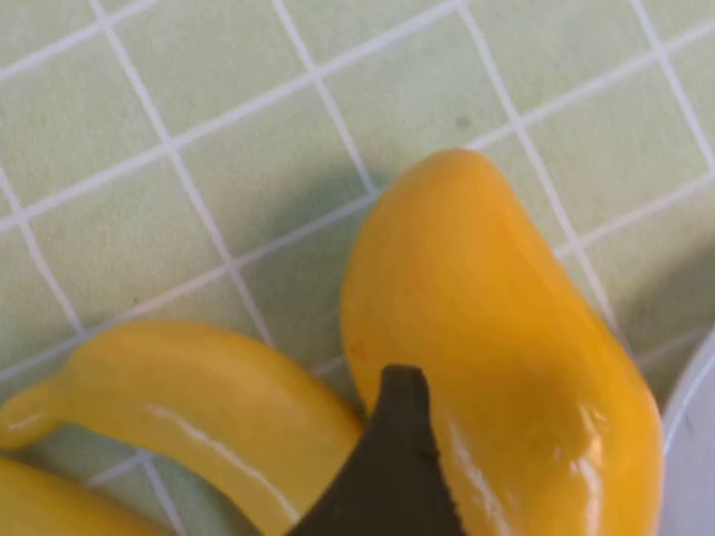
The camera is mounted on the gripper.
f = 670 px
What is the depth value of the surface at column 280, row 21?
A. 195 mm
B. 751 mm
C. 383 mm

A

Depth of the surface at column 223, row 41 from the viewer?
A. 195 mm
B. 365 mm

A

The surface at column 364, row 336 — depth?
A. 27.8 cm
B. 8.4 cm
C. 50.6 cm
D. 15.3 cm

D

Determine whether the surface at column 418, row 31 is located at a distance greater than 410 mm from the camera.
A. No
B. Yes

A

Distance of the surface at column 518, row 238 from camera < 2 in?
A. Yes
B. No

B

